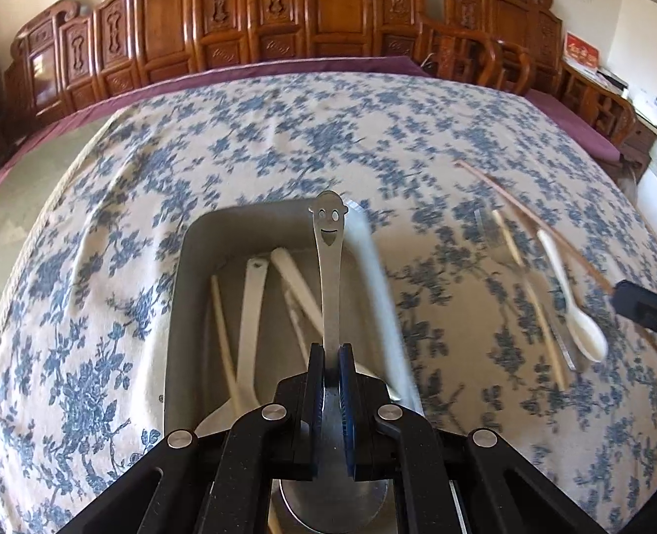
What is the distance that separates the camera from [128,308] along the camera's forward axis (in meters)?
0.211

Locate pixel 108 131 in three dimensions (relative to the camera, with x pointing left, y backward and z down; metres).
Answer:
(0.418, -0.424, -0.262)

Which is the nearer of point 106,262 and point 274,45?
point 106,262

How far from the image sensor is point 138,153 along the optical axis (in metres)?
0.349

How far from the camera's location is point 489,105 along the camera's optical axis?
496 mm

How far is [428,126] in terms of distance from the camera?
0.398m

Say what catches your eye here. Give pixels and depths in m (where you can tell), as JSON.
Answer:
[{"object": "grey metal box", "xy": [194, 247], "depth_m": 0.193}, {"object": "steel spoon", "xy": [330, 257]}, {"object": "loose utensils", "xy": [575, 307], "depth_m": 0.211}]

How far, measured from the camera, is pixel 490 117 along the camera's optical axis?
0.453m

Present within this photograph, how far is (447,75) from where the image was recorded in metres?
0.823

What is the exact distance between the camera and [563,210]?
0.302 meters

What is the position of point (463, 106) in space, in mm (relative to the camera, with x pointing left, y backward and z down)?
(-249, -469, -299)

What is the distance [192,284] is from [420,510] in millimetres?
182

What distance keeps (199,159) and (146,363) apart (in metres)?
0.254

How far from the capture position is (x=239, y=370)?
0.549 feet

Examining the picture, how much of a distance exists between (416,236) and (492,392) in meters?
0.146

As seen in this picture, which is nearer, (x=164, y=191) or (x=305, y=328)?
(x=305, y=328)

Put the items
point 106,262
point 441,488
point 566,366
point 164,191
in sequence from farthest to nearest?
point 164,191 → point 106,262 → point 566,366 → point 441,488

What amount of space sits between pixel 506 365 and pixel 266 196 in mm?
259
